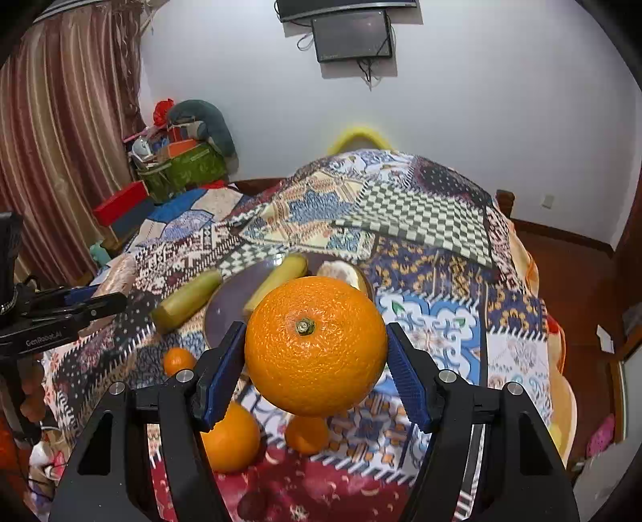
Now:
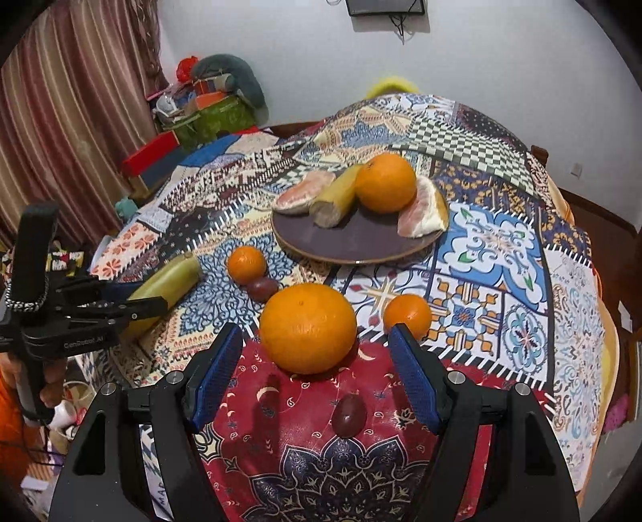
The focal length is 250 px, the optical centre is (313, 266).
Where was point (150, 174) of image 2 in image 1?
[121, 224]
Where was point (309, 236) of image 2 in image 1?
hidden
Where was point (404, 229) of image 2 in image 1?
hidden
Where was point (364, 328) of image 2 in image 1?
[272, 435]
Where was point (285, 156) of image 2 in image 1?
[233, 233]
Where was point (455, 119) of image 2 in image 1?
[410, 178]
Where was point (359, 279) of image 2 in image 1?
hidden
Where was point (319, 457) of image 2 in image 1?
out of view
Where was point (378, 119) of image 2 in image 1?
[329, 186]
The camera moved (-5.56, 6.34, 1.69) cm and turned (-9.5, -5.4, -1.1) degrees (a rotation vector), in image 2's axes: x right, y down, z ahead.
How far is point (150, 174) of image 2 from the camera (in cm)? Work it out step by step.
Match in image 1: (121, 224)
Lens distortion: too large to triangulate
Depth by eye ≈ 87.9 cm
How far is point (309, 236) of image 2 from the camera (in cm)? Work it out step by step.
Match in image 1: hidden, so can't triangulate
Depth by eye ≈ 24.7 cm
